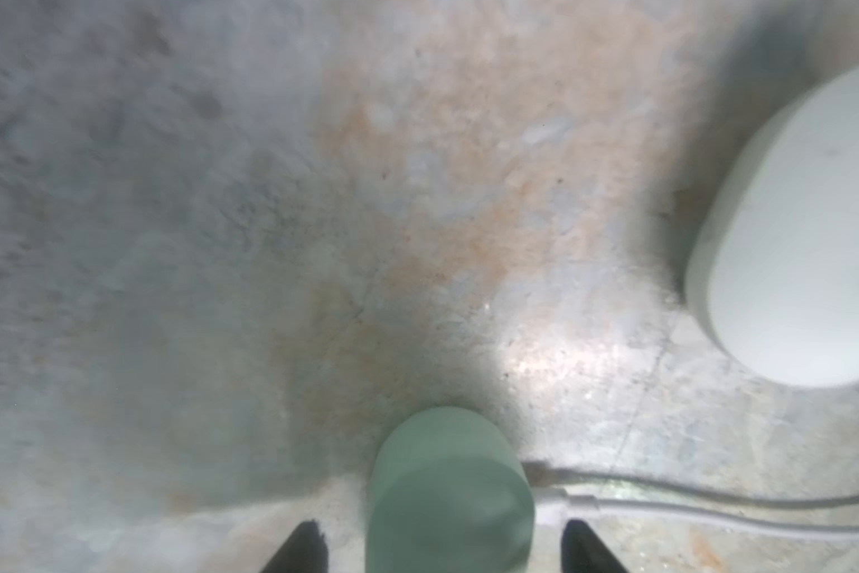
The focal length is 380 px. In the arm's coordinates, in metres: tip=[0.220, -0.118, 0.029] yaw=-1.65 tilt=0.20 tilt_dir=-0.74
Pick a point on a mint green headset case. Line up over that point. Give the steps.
Mint green headset case: pixel (445, 473)
Spot straight below the gripper: (439, 535)
Error right in the picture ≈ 0.000 m
Error up in the picture ≈ 0.021 m
Picture right, in the arm's axes = (cos(yaw), sin(yaw)) = (cos(-1.65), sin(-1.65)) = (-0.079, -0.997)
Picture up, in the arm's axes = (-sin(yaw), cos(yaw)) = (0.997, -0.079)
Move = error right · picture right + error up · picture up = 0.000 · (-0.079, -0.997) + 0.021 · (0.997, -0.079) = (0.021, -0.002) m
Target = tip + move = (0.220, -0.118) + (0.021, -0.002) = (0.241, -0.120) m
Length of the move = √(0.021² + (-0.002)²) = 0.021 m
Lined up to begin with (within 0.02 m)? 0.021 ≥ 0.02, so no
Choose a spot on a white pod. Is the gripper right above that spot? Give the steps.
White pod: pixel (840, 223)
Spot straight below the gripper: (439, 535)
Error right in the picture ≈ 0.071 m
Error up in the picture ≈ 0.072 m
Picture right, in the arm's axes = (cos(yaw), sin(yaw)) = (cos(-1.65), sin(-1.65)) = (-0.079, -0.997)
Picture up, in the arm's axes = (-sin(yaw), cos(yaw)) = (0.997, -0.079)
Move = error right · picture right + error up · picture up = 0.071 · (-0.079, -0.997) + 0.072 · (0.997, -0.079) = (0.066, -0.076) m
Target = tip + move = (0.220, -0.118) + (0.066, -0.076) = (0.286, -0.194) m
Length of the move = √(0.066² + (-0.076)²) = 0.101 m
Lined up (within 0.02 m)? 0.101 ≥ 0.02, so no
